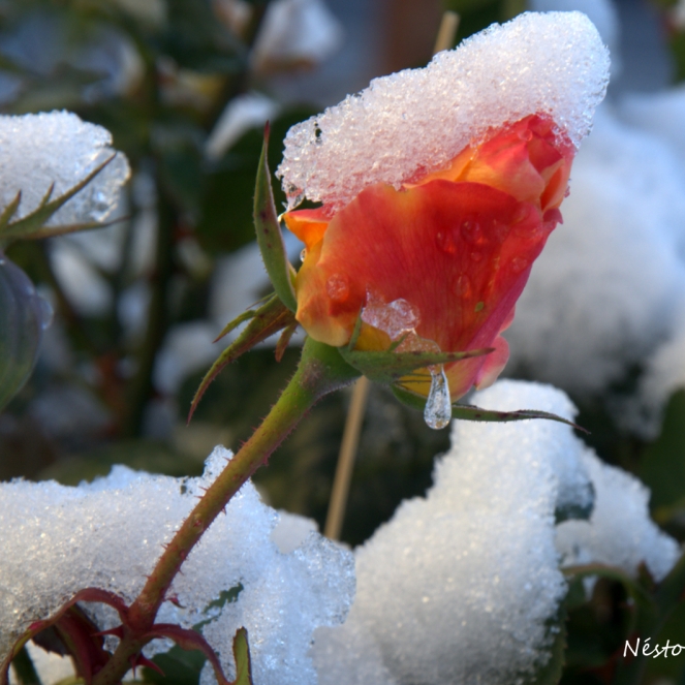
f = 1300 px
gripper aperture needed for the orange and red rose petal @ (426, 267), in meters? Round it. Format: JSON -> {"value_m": 0.03}
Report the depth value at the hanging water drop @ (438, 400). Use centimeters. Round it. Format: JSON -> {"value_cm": 16}
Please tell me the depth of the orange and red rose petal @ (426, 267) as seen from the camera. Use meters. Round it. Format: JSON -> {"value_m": 0.16}
